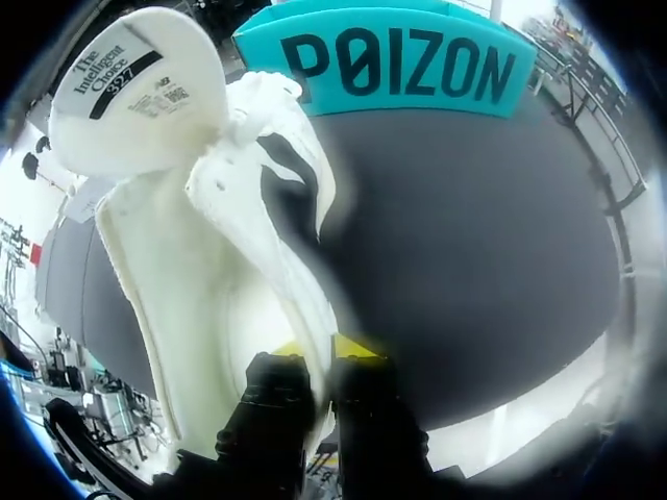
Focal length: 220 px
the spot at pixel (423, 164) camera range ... 0.222 m
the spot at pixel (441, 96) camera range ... 0.218 m
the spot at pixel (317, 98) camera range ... 0.240 m
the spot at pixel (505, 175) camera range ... 0.200 m
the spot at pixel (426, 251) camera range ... 0.195 m
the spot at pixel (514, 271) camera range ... 0.171 m
